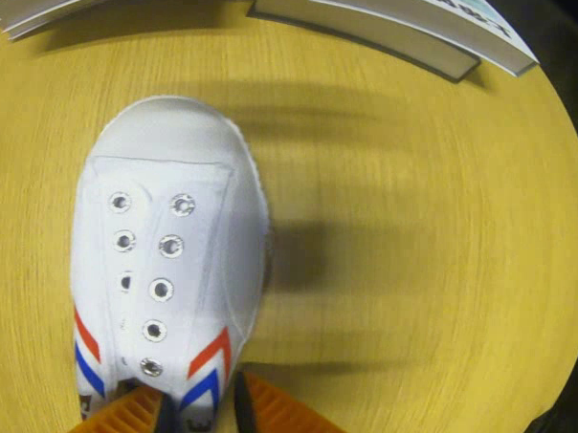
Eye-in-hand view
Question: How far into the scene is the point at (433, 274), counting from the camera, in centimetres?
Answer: 16.7 centimetres.

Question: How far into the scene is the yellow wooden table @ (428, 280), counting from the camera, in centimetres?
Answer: 16.6 centimetres.

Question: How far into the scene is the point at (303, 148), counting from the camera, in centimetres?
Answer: 17.1 centimetres.

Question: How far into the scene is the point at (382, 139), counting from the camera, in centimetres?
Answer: 18.2 centimetres.

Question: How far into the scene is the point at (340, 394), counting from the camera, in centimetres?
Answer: 14.2 centimetres.

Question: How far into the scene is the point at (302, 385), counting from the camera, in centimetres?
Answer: 14.0 centimetres.

